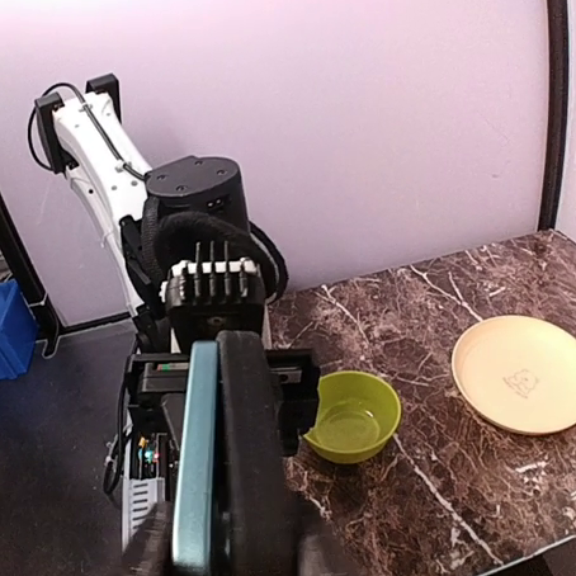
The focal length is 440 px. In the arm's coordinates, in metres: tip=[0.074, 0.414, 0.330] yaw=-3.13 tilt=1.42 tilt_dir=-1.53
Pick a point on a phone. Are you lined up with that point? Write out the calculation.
Phone: at (561, 574)
Where the gripper would land, going straight down: (233, 519)
Gap right in the image ≈ 0.246 m
Gap up in the image ≈ 0.024 m (measured in the arm's xy plane; from this camera angle, the point appears below the landing spot)
Image right, in the arm's axes = (cos(yaw), sin(yaw)) = (cos(-3.13), sin(-3.13)) = (-1.000, -0.012)
Image up, in the arm's axes = (-sin(yaw), cos(yaw)) = (0.012, -1.000)
Move = gap right × image right + gap up × image up = 0.246 × (-1.000, -0.012) + 0.024 × (0.012, -1.000) = (-0.246, -0.027) m
Goal = tip + move = (0.074, 0.414) + (-0.246, -0.027) = (-0.172, 0.387) m
Distance to move = √((-0.246)² + (-0.027)²) = 0.247 m
Lined up (within 0.02 m)? 0.247 ≥ 0.02, so no
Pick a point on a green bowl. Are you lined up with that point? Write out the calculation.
Green bowl: at (360, 406)
Where the gripper would land, going straight down: (233, 519)
Gap right in the image ≈ 0.095 m
Gap up in the image ≈ 0.276 m
Image right, in the arm's axes = (cos(yaw), sin(yaw)) = (cos(-3.13), sin(-3.13)) = (-1.000, -0.012)
Image up, in the arm's axes = (-sin(yaw), cos(yaw)) = (0.012, -1.000)
Move = gap right × image right + gap up × image up = 0.095 × (-1.000, -0.012) + 0.276 × (0.012, -1.000) = (-0.092, -0.277) m
Goal = tip + move = (0.074, 0.414) + (-0.092, -0.277) = (-0.018, 0.137) m
Distance to move = √((-0.092)² + (-0.277)²) = 0.292 m
Lined up (within 0.02 m)? 0.292 ≥ 0.02, so no
